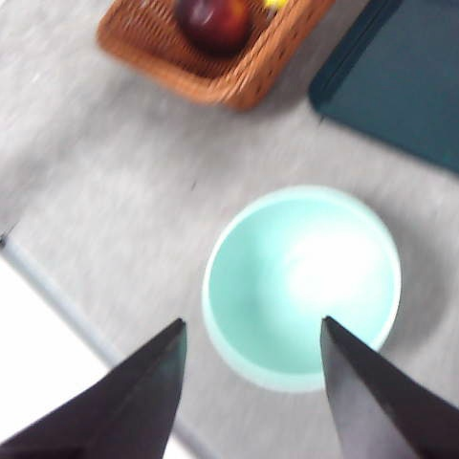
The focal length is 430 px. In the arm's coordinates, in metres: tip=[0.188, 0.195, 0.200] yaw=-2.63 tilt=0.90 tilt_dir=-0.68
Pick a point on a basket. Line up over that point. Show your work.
Basket: pixel (226, 77)
Going straight down, the gripper lands at: (370, 389)
Error right in the image ≈ -0.069 m
Error up in the image ≈ 0.213 m
Image right, in the arm's axes = (cos(yaw), sin(yaw)) = (cos(-2.63), sin(-2.63)) = (-0.872, -0.490)
Image up, in the arm's axes = (-sin(yaw), cos(yaw)) = (0.490, -0.872)
Move = error right × image right + error up × image up = -0.069 × (-0.872, -0.490) + 0.213 × (0.490, -0.872) = (0.165, -0.152) m
New position = tip + move = (0.188, 0.195) + (0.165, -0.152) = (0.353, 0.043) m
Length of the move = √(0.165² + (-0.152)²) = 0.224 m
Lined up before the move (within 0.02 m)? 0.224 ≥ 0.02, so no
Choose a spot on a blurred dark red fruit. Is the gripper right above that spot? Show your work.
Blurred dark red fruit: pixel (216, 21)
Going straight down, the gripper lands at: (370, 389)
Error right in the image ≈ -0.081 m
Error up in the image ≈ 0.283 m
Image right, in the arm's axes = (cos(yaw), sin(yaw)) = (cos(-2.63), sin(-2.63)) = (-0.872, -0.490)
Image up, in the arm's axes = (-sin(yaw), cos(yaw)) = (0.490, -0.872)
Move = error right × image right + error up × image up = -0.081 × (-0.872, -0.490) + 0.283 × (0.490, -0.872) = (0.209, -0.207) m
New position = tip + move = (0.188, 0.195) + (0.209, -0.207) = (0.397, -0.012) m
Length of the move = √(0.209² + (-0.207)²) = 0.294 m
Lined up (within 0.02 m)? 0.294 ≥ 0.02, so no
